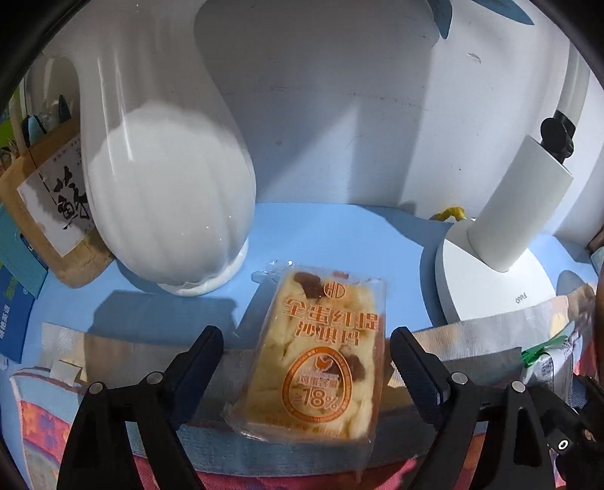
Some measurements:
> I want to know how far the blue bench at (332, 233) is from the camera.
~0.167 m
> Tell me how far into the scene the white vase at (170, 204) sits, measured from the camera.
~0.071 m
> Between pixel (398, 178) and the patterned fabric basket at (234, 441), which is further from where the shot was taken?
pixel (398, 178)
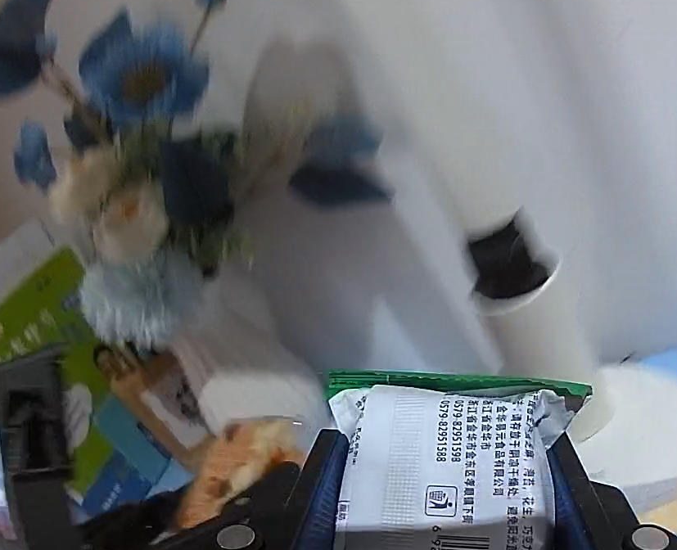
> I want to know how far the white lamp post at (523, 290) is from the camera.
~0.216 m
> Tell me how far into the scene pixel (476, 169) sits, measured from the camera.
~0.205 m
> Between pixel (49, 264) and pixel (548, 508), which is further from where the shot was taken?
pixel (49, 264)
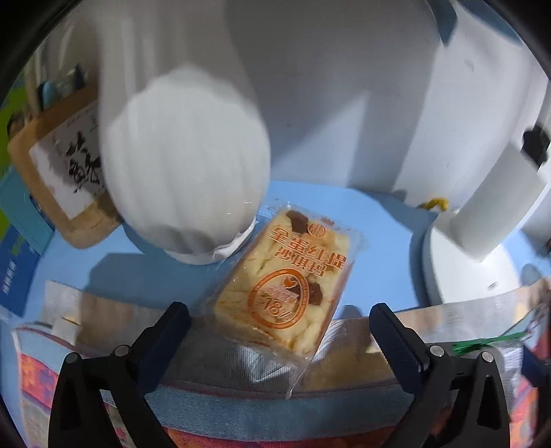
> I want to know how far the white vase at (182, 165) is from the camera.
~0.063 m
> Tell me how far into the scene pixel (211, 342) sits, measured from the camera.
~0.098 m
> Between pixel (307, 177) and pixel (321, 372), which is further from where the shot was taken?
pixel (307, 177)
